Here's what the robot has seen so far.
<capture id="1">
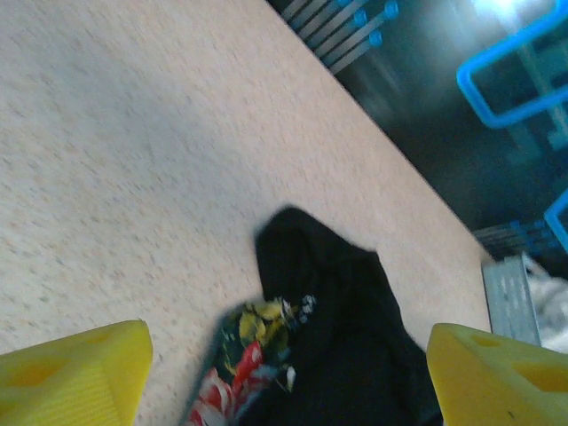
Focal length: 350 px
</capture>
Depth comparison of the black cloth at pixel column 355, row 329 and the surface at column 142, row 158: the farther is the black cloth at pixel column 355, row 329.
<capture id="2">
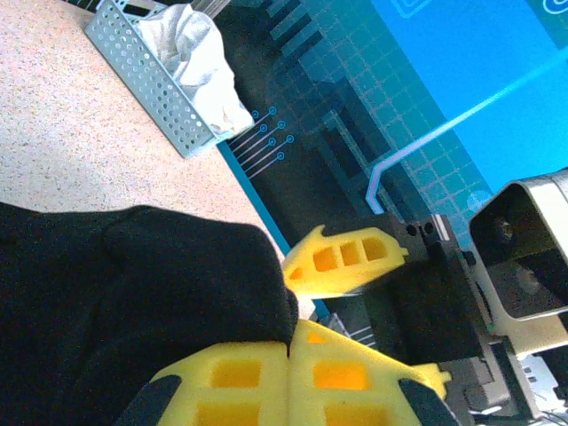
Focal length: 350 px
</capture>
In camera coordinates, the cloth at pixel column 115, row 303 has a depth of 100mm.
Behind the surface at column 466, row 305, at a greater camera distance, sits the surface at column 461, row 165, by 490mm.
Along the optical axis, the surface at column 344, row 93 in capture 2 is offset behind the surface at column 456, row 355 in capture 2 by 542mm.
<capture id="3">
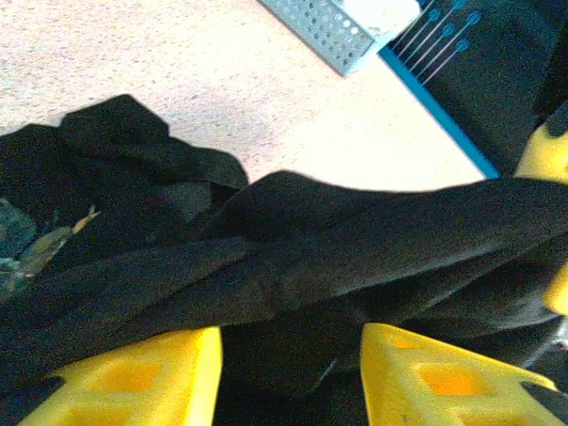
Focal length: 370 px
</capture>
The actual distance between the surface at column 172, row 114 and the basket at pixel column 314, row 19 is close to 282mm.
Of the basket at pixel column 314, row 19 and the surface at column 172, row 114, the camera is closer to the surface at column 172, row 114.
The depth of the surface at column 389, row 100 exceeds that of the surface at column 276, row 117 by 136mm.
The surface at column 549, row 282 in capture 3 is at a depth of 81mm.
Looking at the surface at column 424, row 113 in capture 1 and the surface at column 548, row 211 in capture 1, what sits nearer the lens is the surface at column 424, row 113 in capture 1.
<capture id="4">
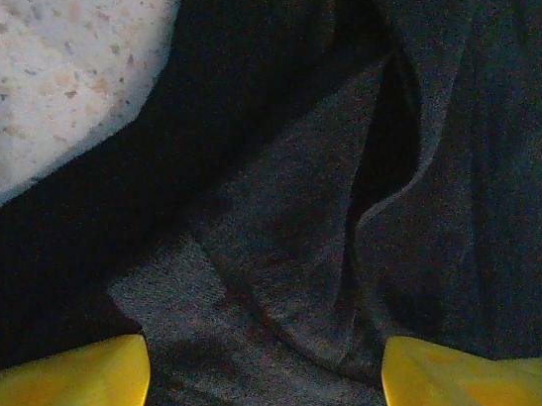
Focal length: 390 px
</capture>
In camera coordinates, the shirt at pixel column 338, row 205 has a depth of 114mm.
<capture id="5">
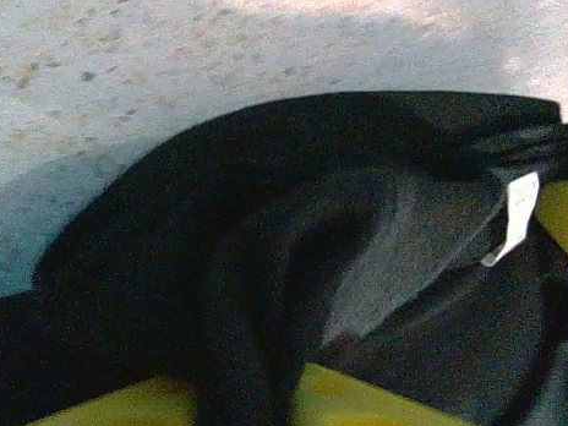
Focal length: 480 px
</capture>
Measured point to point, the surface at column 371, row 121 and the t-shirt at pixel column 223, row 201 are 58mm apart.
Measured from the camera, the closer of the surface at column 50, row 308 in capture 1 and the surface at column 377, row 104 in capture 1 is the surface at column 50, row 308 in capture 1.
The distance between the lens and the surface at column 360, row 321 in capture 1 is 362mm.
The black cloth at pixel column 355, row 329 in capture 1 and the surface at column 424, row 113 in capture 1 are 394mm apart.
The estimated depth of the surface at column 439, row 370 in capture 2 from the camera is 139mm.
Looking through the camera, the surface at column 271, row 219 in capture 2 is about 795mm away.
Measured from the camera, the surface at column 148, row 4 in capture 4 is 85mm away.
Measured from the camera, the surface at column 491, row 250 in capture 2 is 140mm away.
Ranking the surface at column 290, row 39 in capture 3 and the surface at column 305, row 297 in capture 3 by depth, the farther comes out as the surface at column 290, row 39 in capture 3.
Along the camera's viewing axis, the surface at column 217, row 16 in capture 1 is 412mm out.
